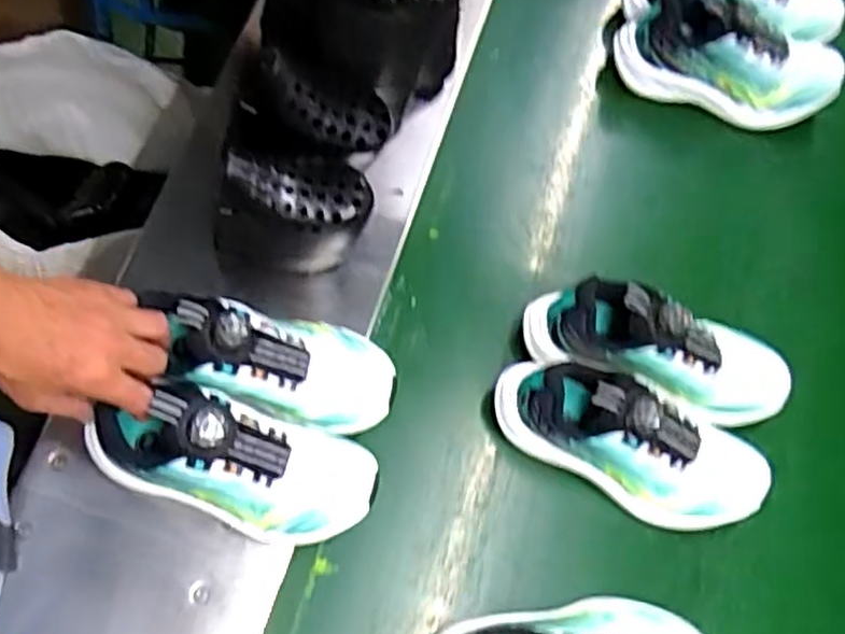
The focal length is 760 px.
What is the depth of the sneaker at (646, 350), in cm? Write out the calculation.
Edges: (528, 303), (789, 396)
Actual size across the line of sight ≈ 24.9 cm
Size in the image = √((789 - 528)² + (396 - 303)²) = 277 px
Depth = focal length · actual size / size in the image = 760 · 24.9 / 277 = 68.3 cm
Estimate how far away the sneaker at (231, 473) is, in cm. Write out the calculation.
Edges: (93, 412), (369, 512)
Actual size across the line of sight ≈ 22.8 cm
Size in the image = √((369 - 93)² + (512 - 412)²) = 294 px
Depth = focal length · actual size / size in the image = 760 · 22.8 / 294 = 58.9 cm
